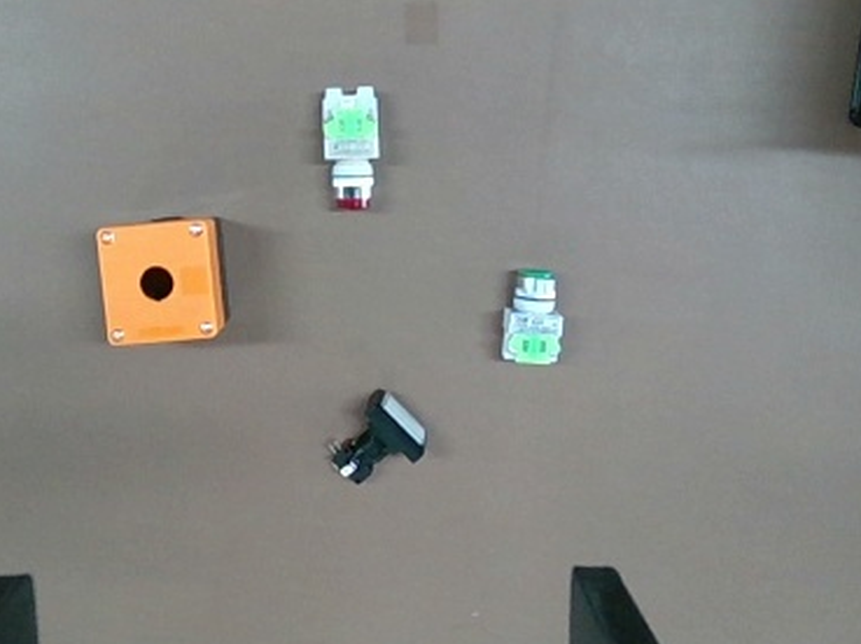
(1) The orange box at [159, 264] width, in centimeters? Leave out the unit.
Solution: 7.6
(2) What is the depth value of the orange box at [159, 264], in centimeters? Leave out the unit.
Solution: 58.3
